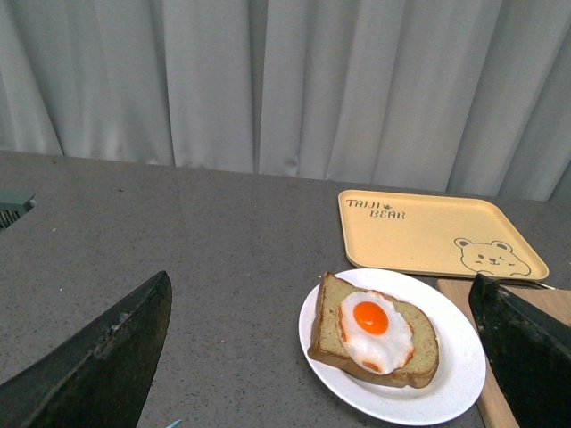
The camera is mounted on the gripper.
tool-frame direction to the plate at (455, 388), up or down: Down.
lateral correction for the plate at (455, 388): Right.
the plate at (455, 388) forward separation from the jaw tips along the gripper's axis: 141 millimeters.
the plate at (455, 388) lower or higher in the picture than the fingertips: Lower.
